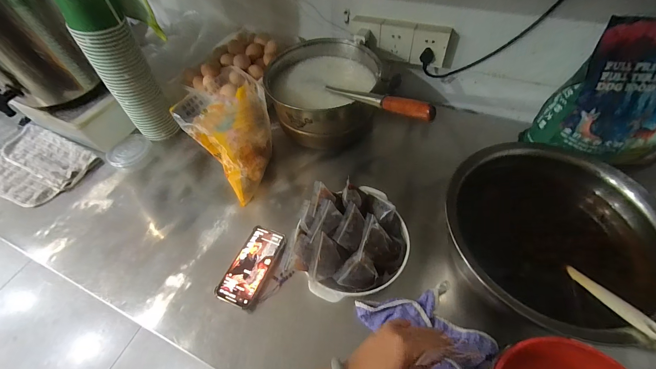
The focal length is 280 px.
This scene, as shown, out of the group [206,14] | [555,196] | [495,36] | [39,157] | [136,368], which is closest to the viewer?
[555,196]

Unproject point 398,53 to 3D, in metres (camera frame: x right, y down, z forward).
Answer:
(0.189, -0.349, 0.753)

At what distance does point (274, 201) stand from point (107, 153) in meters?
0.497

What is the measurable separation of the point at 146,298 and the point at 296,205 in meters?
0.348

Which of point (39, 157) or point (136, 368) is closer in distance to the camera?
point (39, 157)

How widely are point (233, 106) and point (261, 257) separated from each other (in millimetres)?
350

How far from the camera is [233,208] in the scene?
2.174 ft

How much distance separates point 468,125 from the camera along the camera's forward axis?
0.838 m

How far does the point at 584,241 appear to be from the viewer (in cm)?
43.9

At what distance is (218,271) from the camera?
0.570 m

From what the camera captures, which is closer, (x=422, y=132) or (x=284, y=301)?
(x=284, y=301)

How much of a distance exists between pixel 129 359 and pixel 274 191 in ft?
3.529

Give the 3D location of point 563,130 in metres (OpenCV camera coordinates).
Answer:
(0.502, -0.115, 0.603)

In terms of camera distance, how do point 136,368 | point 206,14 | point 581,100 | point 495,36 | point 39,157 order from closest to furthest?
point 581,100 → point 495,36 → point 39,157 → point 206,14 → point 136,368

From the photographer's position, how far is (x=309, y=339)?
19.68 inches

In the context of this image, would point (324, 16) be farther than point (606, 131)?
Yes

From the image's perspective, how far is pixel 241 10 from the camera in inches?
35.73

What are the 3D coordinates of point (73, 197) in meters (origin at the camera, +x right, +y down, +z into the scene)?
(-0.640, 0.034, 0.709)

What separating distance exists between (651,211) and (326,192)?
517 mm

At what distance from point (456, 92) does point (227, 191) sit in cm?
68.9

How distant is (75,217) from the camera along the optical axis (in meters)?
0.678

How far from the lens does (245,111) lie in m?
0.681

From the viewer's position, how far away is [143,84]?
71.7cm
